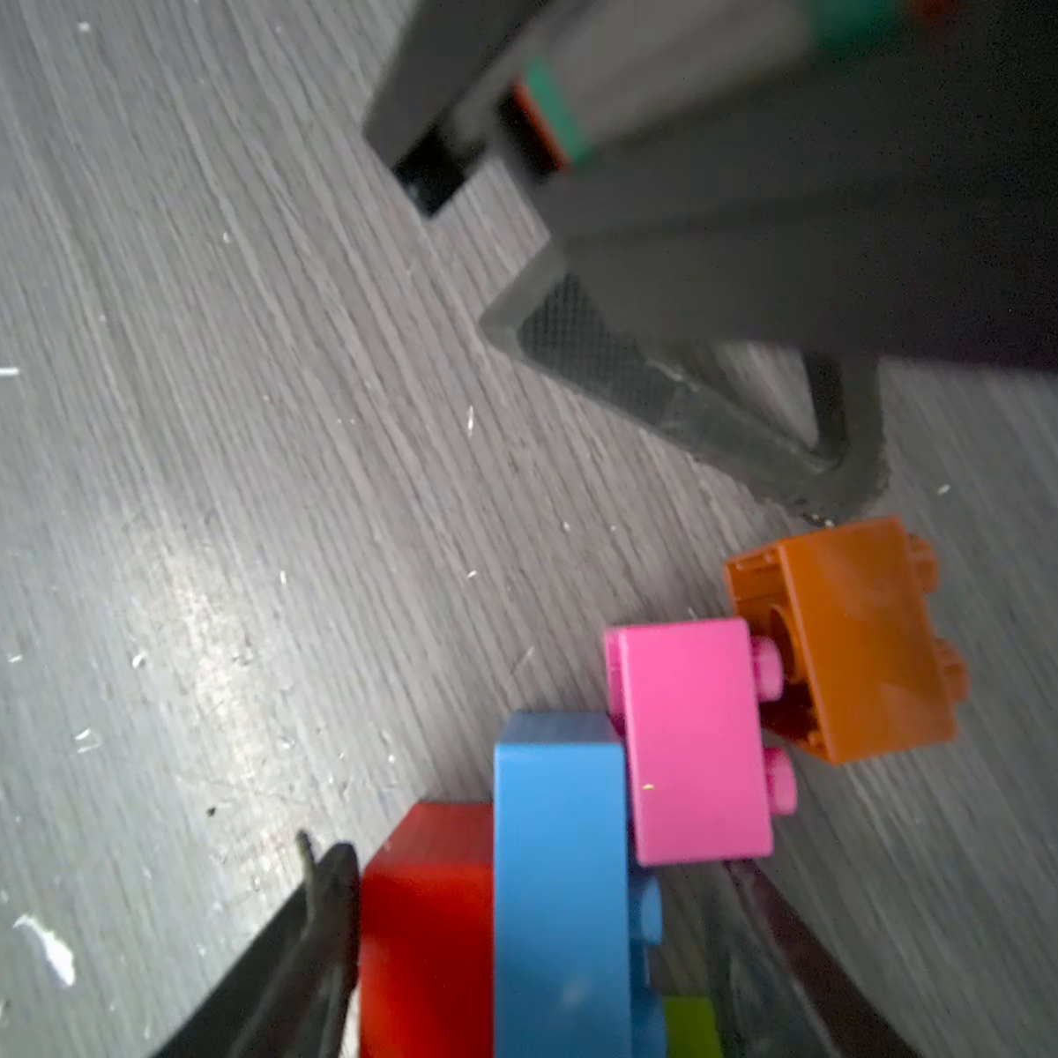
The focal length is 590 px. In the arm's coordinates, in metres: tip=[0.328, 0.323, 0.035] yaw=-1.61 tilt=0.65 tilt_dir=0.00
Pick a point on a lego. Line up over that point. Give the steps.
Lego: at (683, 740)
Where the gripper would land: (559, 870)
Error right in the image ≈ 0.017 m
Error up in the image ≈ 0.021 m
Image right, in the arm's axes = (cos(yaw), sin(yaw)) = (cos(-1.61), sin(-1.61)) = (-0.039, -0.999)
Image up, in the arm's axes = (-sin(yaw), cos(yaw)) = (0.999, -0.039)
Move = error right × image right + error up × image up = 0.017 × (-0.039, -0.999) + 0.021 × (0.999, -0.039) = (0.020, -0.018) m
Goal = tip + move = (0.328, 0.323) + (0.020, -0.018) = (0.348, 0.305) m
Distance to move = √(0.020² + (-0.018)²) = 0.027 m
Lined up before the move (within 0.02 m)? 0.027 ≥ 0.02, so no
